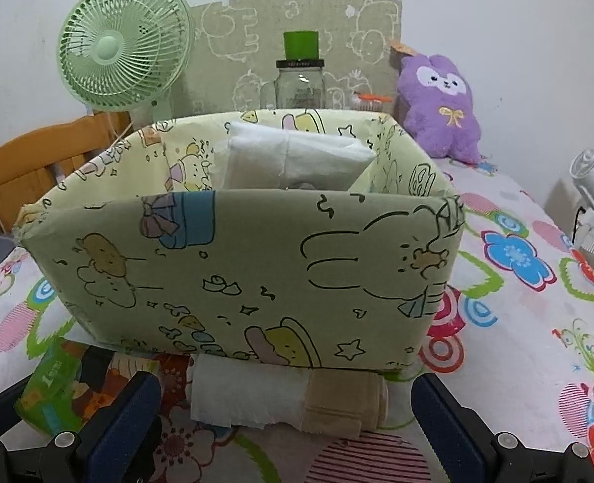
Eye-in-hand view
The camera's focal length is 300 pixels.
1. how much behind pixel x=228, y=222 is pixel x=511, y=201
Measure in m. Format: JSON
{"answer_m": 0.226}
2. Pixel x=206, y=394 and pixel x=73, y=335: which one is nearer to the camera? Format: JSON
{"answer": "pixel x=206, y=394"}
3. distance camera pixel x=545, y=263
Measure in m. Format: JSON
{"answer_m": 0.218}
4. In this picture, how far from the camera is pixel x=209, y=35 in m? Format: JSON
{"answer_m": 0.473}
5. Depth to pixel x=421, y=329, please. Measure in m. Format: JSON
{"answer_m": 0.118}
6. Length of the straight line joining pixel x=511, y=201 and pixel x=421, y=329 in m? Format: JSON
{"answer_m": 0.316}
